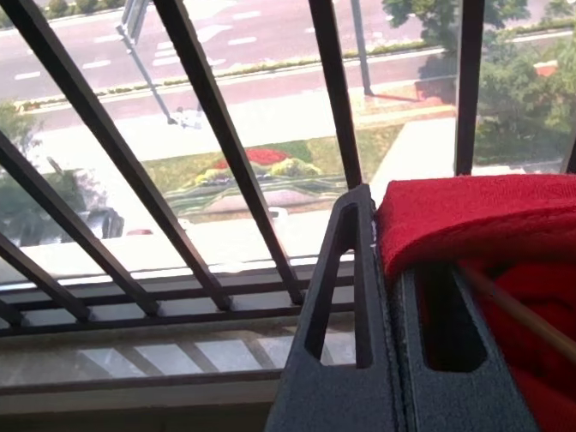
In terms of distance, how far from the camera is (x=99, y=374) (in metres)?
1.056

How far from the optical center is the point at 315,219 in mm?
854

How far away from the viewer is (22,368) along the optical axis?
1.106 m

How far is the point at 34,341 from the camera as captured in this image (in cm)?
113.3

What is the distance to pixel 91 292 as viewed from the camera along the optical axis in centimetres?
107.4

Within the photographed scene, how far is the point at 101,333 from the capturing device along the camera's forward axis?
3.623 feet

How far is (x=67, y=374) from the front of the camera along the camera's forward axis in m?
1.073

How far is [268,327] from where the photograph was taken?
40.36 inches

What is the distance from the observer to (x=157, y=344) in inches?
41.84
